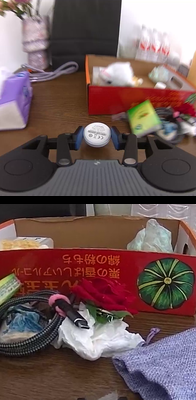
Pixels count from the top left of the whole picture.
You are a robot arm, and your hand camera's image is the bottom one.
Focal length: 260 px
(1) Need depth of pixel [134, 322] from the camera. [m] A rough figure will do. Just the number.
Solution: 0.26
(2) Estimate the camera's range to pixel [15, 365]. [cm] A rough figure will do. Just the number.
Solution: 21
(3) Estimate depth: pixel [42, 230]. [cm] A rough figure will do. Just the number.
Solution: 48
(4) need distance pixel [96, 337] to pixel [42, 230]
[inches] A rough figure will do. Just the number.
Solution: 13
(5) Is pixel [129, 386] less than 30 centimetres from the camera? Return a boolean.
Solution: true
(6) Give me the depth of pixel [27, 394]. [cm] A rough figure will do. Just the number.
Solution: 18
